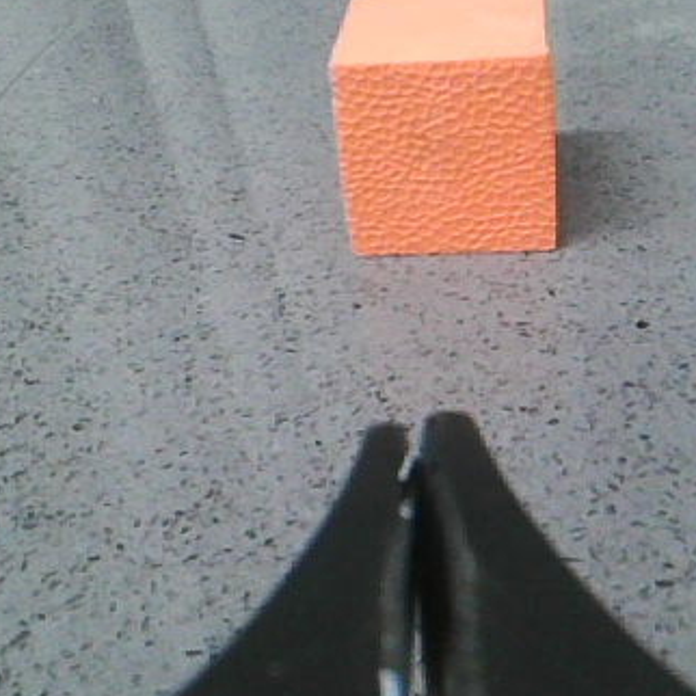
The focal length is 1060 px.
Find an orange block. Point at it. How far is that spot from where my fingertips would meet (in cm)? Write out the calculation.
Where the fingertips would meet: pixel (441, 500), depth ~ 11.7 cm
Orange block: pixel (444, 83), depth ~ 27.7 cm
Forward = object depth - fingertip depth = 27.7 - 11.7 = 16.0 cm
Right of the fingertips ~ 0.5 cm
Down from the fingertips ~ -6.5 cm
Total distance = sqrt(forward**2 + right**2 + down**2) = sqrt(16.0**2 + 0.5**2 + (-6.5)**2) = 17.3 cm
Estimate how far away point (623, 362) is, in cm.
25.5
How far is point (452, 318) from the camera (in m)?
0.277
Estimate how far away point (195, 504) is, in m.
0.223
